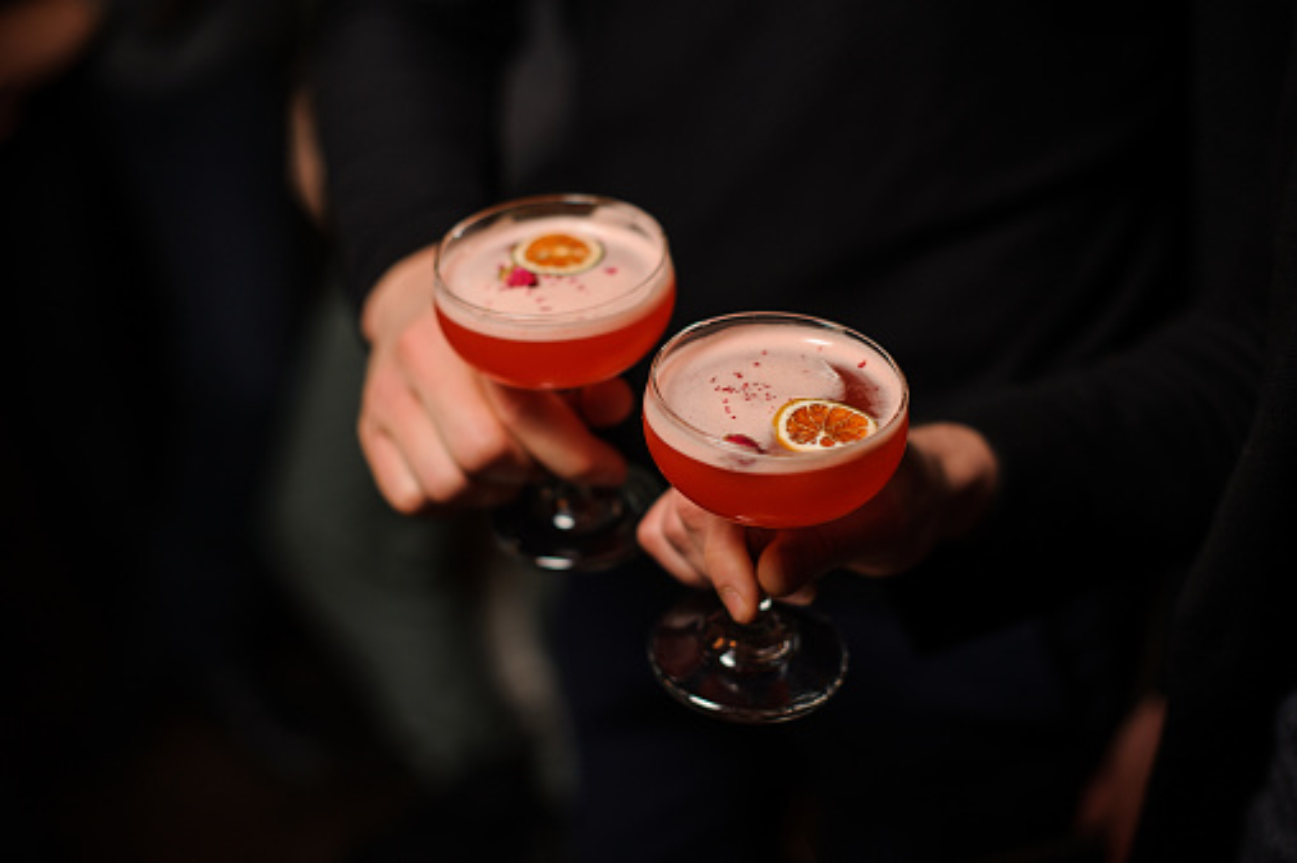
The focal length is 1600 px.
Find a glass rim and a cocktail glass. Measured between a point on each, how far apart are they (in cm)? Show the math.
Glass rim: at (772, 320), depth ≈ 60.1 cm
Cocktail glass: at (767, 491), depth ≈ 54.1 cm
Difference across the image ≈ 6.2 cm
Depth difference = 60.1 - 54.1 = 6.0 cm
Distance = √(difference across the image² + depth difference²) = √(6.2² + 6.0²) = 8.6 cm
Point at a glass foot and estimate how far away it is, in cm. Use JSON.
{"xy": [746, 660], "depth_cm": 62.3}
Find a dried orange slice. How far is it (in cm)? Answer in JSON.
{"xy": [820, 425], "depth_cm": 55.7}
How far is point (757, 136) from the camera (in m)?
0.735
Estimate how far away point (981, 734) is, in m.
0.754
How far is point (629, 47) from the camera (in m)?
0.765
